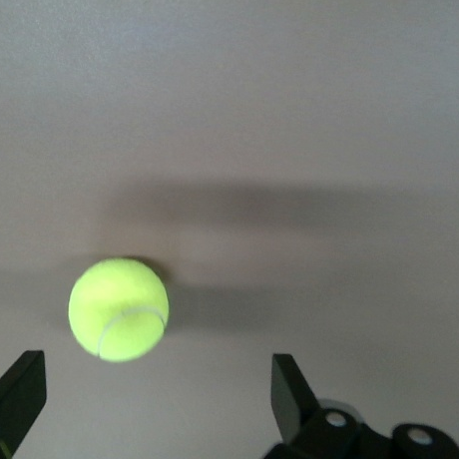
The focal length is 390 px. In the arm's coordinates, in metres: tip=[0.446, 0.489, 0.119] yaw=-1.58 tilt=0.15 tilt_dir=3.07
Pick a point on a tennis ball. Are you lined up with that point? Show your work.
Tennis ball: at (119, 304)
Spot straight below the gripper: (171, 259)
Error right in the picture ~ -0.029 m
Error up in the picture ~ -0.008 m
Picture right, in the arm's axes = (cos(yaw), sin(yaw)) = (cos(-1.58), sin(-1.58)) = (-0.009, -1.000)
Picture up, in the arm's axes = (-sin(yaw), cos(yaw)) = (1.000, -0.009)
Move = error right * picture right + error up * picture up = -0.029 * (-0.009, -1.000) + (-0.008) * (1.000, -0.009) = (-0.008, 0.029) m
Target = tip + move = (0.446, 0.489) + (-0.008, 0.029) = (0.438, 0.518) m
Distance to move = sqrt((-0.008)**2 + 0.029**2) = 0.030 m
Lined up (within 0.02 m)? 0.030 >= 0.02, so no
